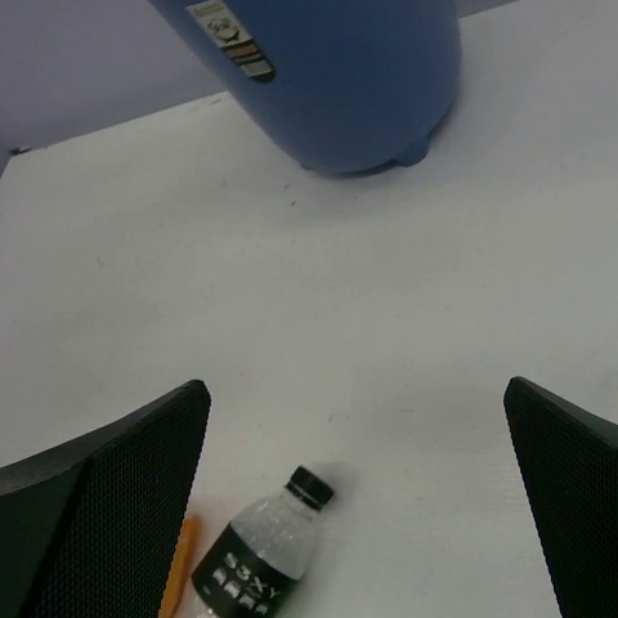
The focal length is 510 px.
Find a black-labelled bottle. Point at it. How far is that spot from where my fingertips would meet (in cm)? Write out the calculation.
Where the fingertips would meet: pixel (357, 378), depth ~ 14.9 cm
Black-labelled bottle: pixel (255, 567), depth ~ 32.0 cm
Ahead = object depth - fingertip depth = 32.0 - 14.9 = 17.1 cm
Right of the fingertips ~ -6.6 cm
Down from the fingertips ~ 14.1 cm
Distance = sqrt(ahead**2 + right**2 + down**2) = sqrt(17.1**2 + (-6.6)**2 + 14.1**2) = 23.1 cm
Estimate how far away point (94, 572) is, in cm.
8.4
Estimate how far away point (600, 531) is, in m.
0.091
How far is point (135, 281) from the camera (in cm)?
56.4
